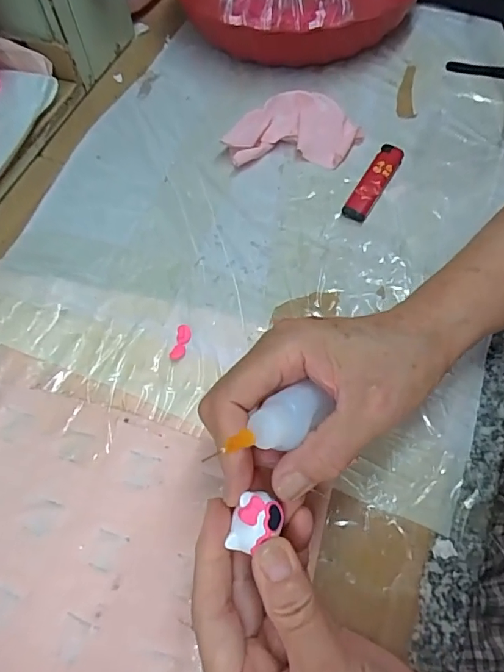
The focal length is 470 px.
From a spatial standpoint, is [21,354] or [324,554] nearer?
[324,554]

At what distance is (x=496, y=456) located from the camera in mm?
275

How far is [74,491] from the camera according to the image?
0.27 metres

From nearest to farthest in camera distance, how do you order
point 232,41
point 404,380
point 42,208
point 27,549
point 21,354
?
1. point 404,380
2. point 27,549
3. point 21,354
4. point 42,208
5. point 232,41

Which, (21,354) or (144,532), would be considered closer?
(144,532)

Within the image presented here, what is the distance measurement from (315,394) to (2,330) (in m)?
0.23

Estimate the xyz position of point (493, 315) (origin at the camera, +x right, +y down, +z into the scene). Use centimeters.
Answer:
(12.7, -1.1, 24.6)

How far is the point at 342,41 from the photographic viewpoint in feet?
1.34

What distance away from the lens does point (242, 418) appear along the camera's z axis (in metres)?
0.20

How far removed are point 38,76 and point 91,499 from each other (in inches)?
14.10

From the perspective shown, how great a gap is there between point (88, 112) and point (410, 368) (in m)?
0.41

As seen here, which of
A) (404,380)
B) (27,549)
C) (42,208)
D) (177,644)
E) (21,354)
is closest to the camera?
(404,380)

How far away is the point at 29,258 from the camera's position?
351mm

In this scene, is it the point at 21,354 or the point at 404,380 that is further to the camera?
the point at 21,354

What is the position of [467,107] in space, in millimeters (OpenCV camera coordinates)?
(190, -202, 415)

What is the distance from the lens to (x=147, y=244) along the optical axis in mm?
352

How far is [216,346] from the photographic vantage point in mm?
308

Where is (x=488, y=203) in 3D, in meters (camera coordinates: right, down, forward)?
(0.181, -0.101, 0.358)

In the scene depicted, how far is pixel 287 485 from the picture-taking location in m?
0.20

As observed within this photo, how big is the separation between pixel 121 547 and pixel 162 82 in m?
0.41

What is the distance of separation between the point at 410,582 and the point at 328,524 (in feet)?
0.16

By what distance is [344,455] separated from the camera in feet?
0.64

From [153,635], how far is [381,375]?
171 mm
